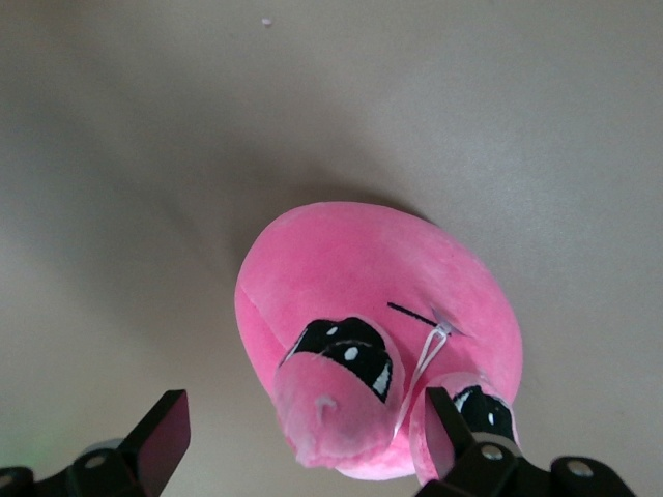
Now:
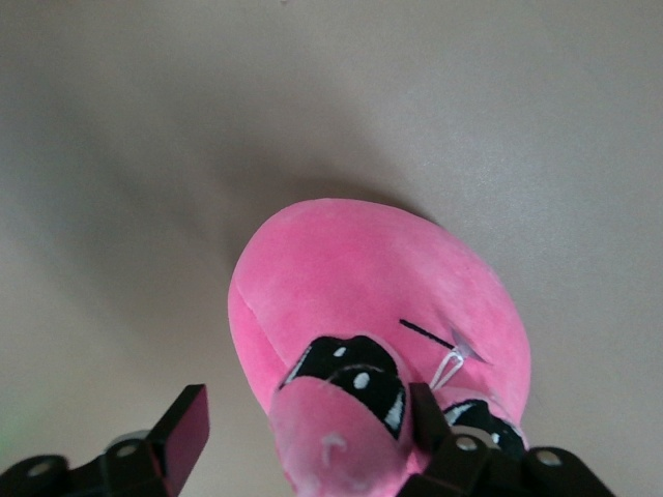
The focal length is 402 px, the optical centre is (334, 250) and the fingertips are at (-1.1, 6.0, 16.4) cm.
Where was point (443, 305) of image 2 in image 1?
[428, 289]
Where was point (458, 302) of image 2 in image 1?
[442, 286]
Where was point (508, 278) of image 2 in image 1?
[499, 267]
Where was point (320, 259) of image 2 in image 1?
[314, 253]
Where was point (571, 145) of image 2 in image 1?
[548, 138]
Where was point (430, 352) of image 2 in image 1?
[416, 330]
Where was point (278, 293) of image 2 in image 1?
[277, 287]
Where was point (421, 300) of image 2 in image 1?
[406, 285]
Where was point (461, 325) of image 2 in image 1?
[446, 306]
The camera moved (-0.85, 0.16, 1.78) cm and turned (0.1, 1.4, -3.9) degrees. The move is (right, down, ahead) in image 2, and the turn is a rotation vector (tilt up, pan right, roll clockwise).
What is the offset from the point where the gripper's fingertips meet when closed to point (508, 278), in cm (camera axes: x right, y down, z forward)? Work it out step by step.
Match in image 1: (499, 267)
Lens distortion: small
Corrected for the turn = (499, 267) rotated by (-0.1, -1.4, 3.9) degrees = (486, 278)
Disparity in x = 486 - 508 = -22 px
Pixels from centre = 486 - 334 = 152 px
Depth = (focal length · move right - pixels from centre · move ahead) / disparity = (402 · (-0.85) - 152 · 1.78) / (-22) = (-341.7 - 270.56) / (-22) = -612.26 / (-22) = 27.8 cm
Right of the camera = (x - centre x) · depth / focal length = (508 - 334) · 27.8 / 402 = 12.0 cm
Down from the camera = (y - centre y) · depth / focal length = (278 - 250) · 27.8 / 402 = 1.9 cm
From the fingertips = (right, down, depth) - fingertips = (12.0, 1.9, 27.8) - (-1.1, 6.0, 16.4) = (13.1, -4.1, 11.4) cm
Between the fingers? no
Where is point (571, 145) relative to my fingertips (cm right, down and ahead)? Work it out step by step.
Match in image 1: (548, 138)
Lens distortion: small
Corrected for the turn = (548, 138) rotated by (-0.1, -1.4, 3.9) degrees = (542, 154)
Disparity in x = 542 - 571 = -29 px
Pixels from centre = 542 - 334 = 208 px
Depth = (focal length · move right - pixels from centre · move ahead) / disparity = (402 · (-0.85) - 208 · 1.78) / (-29) = (-341.7 - 370.24) / (-29) = -711.94 / (-29) = 24.5 cm
Right of the camera ≈ 14.6 cm
Down from the camera ≈ -6.5 cm
From the fingertips = (right, down, depth) - fingertips = (14.6, -6.5, 24.5) - (-1.1, 6.0, 16.4) = (15.7, -12.5, 8.1) cm
Between the fingers? no
